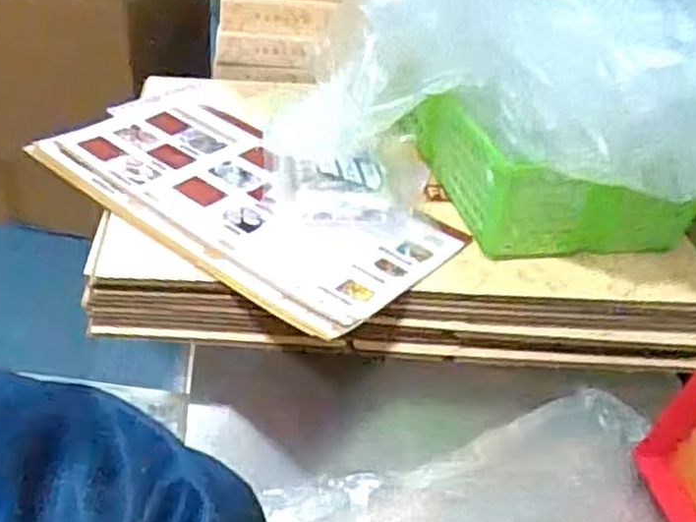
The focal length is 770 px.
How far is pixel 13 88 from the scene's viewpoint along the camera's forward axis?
4.082 feet

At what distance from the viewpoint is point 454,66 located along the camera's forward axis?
636 millimetres

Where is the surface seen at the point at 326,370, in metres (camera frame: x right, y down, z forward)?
(-0.020, 0.095, 0.692)

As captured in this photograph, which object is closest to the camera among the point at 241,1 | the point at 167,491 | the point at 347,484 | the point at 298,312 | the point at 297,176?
the point at 167,491

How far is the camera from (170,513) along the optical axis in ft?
1.08

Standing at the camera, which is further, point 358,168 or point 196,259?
point 358,168

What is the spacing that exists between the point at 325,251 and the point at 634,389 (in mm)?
297

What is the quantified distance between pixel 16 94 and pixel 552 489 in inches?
42.49

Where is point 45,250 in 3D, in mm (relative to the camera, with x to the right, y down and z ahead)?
(-558, -19, 1362)

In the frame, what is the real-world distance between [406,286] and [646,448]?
211 mm

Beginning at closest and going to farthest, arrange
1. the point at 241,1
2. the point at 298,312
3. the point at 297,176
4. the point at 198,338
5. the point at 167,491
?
the point at 167,491 → the point at 298,312 → the point at 198,338 → the point at 297,176 → the point at 241,1

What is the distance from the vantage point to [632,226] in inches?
27.17

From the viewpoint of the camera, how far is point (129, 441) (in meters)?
0.34

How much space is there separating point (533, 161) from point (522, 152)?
0.037 feet

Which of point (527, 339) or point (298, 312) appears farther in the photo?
point (527, 339)

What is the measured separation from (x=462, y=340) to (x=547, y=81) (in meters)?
0.23

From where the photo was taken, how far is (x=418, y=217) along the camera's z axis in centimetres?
72.6

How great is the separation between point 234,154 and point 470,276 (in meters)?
0.27

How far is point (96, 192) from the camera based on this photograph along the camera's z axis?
0.69m

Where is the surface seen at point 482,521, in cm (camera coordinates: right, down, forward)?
(8.7, 17.2, 54.5)

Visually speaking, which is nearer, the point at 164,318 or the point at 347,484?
the point at 347,484

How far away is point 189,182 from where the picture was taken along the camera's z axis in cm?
73.1

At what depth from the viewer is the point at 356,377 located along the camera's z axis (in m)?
0.70
